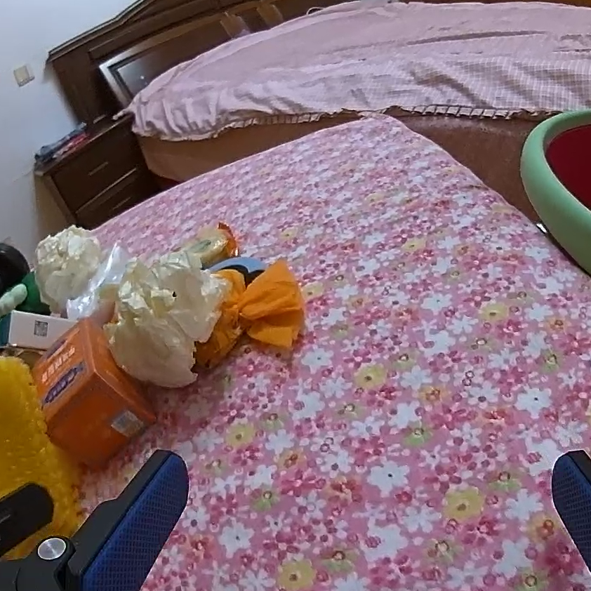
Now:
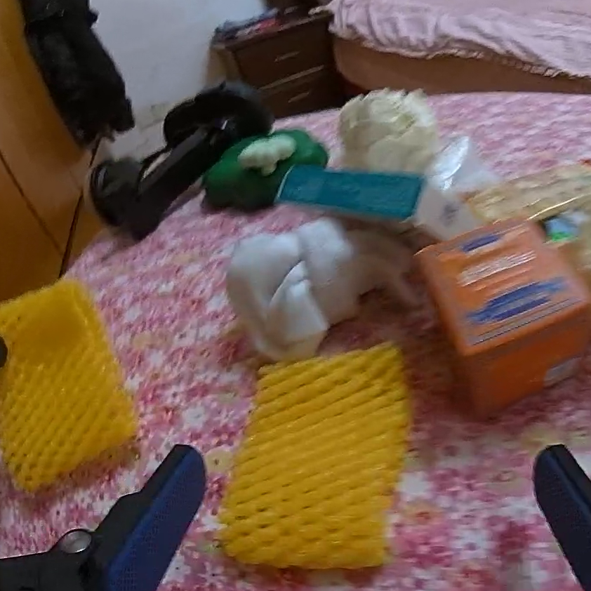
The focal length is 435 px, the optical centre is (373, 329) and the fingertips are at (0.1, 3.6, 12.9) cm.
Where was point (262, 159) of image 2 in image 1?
[4, 309]
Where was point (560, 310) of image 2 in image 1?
[77, 384]
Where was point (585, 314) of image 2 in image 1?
[97, 381]
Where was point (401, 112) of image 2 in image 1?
[57, 251]
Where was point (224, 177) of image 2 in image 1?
out of view
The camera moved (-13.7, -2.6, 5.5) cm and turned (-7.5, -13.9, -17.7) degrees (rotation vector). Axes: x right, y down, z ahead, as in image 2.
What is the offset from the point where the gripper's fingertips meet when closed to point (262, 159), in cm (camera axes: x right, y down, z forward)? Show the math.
Match in image 1: (4, 309)
Lens distortion: too large to triangulate
Depth by eye ~ 25.9 cm
Right of the camera ~ -7.2 cm
Down from the camera ~ -10.9 cm
From the fingertips = (right, down, depth) - fingertips = (-7.2, -10.9, 25.9) - (0.1, 3.6, 12.9) = (-7.3, -14.5, 13.0) cm
Between the fingers? no
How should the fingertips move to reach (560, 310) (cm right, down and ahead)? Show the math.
Match in image 1: (77, 384)
Lens distortion: too large to triangulate
Depth by eye ~ 12.0 cm
Right of the camera ~ 5.5 cm
Down from the camera ~ -0.5 cm
From the fingertips = (right, down, depth) - fingertips = (5.5, -0.5, 12.0) - (0.1, 3.6, 12.9) = (5.4, -4.1, -0.9) cm
Between the fingers? no
